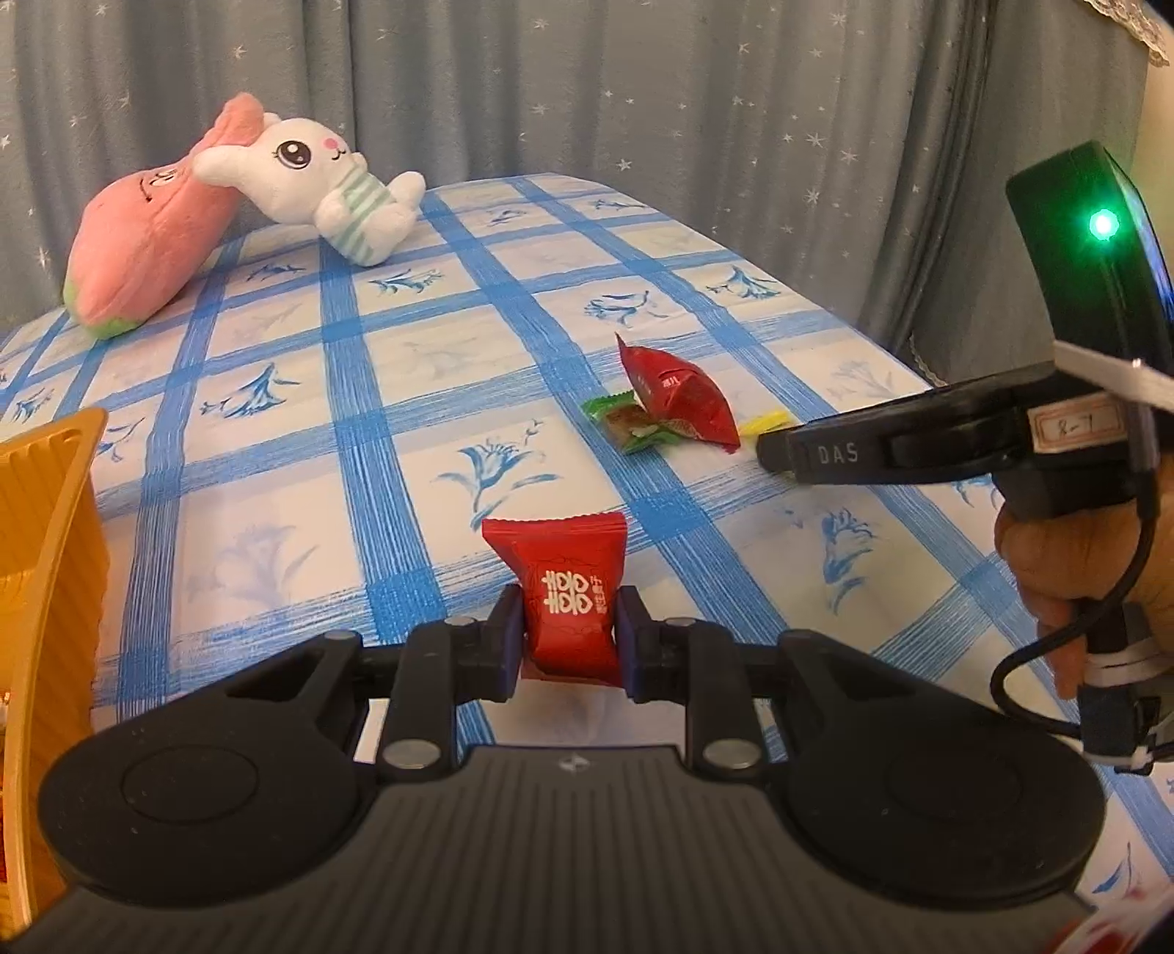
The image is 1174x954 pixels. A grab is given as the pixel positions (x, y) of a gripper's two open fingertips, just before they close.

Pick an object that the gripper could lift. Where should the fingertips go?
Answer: [[583, 397], [754, 434]]

